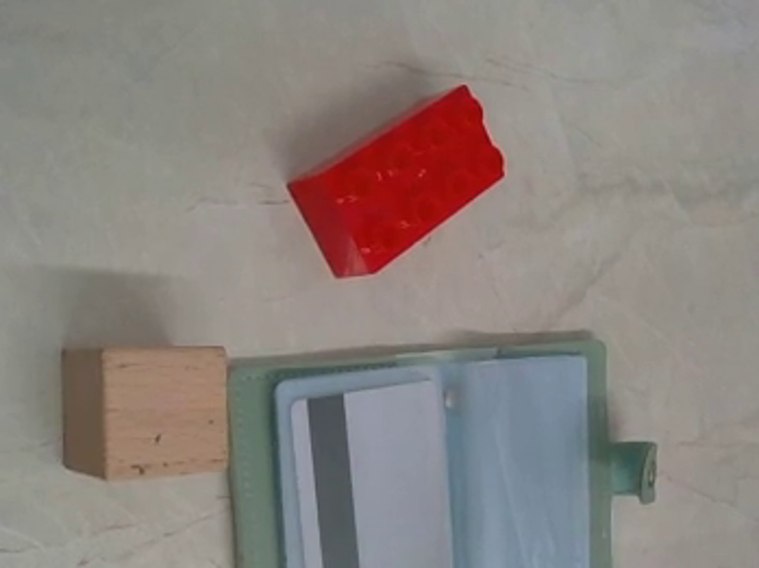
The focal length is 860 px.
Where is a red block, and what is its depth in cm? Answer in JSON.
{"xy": [399, 181], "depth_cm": 24.7}
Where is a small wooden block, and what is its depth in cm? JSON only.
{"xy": [142, 412], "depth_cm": 19.1}
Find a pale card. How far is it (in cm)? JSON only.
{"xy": [377, 529], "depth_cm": 25.9}
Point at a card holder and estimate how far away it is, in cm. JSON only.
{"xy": [529, 497], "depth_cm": 30.1}
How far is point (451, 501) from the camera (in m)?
0.277
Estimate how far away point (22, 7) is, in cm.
19.9
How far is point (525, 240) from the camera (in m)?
0.308
